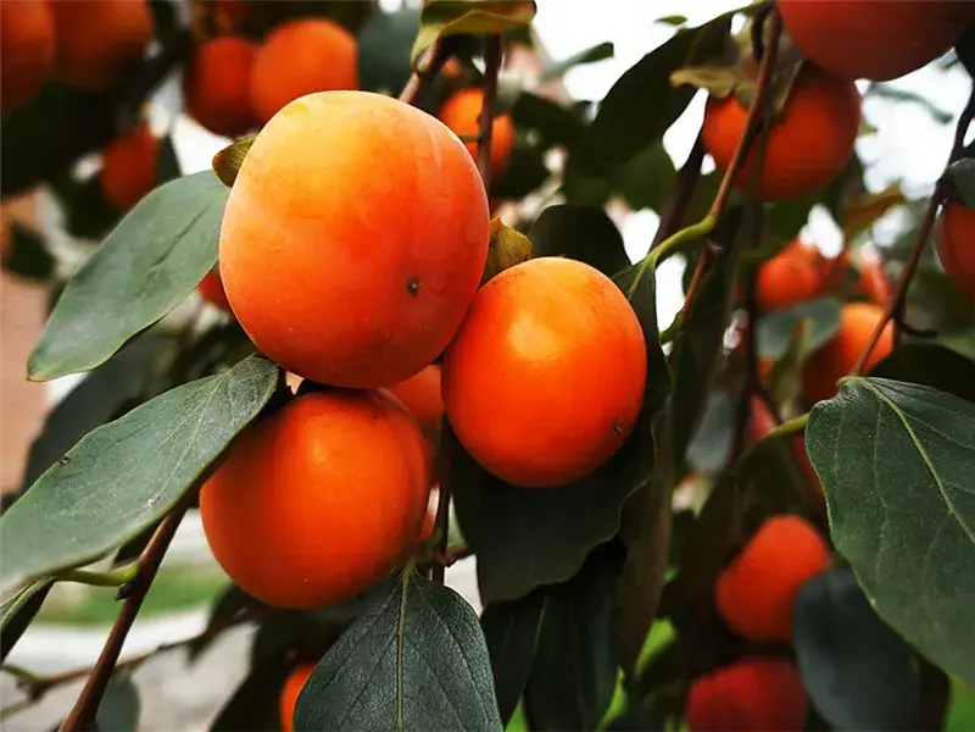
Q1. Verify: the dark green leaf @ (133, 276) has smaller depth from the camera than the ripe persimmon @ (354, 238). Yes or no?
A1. No.

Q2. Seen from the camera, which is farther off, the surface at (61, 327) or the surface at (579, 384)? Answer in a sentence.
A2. Between the surface at (61, 327) and the surface at (579, 384), the object deeper in the scene is the surface at (61, 327).

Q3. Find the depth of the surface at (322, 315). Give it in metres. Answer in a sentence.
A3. Along the camera's viewing axis, the surface at (322, 315) is 0.267 metres out.

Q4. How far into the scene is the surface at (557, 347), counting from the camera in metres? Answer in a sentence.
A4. The depth of the surface at (557, 347) is 0.285 metres.

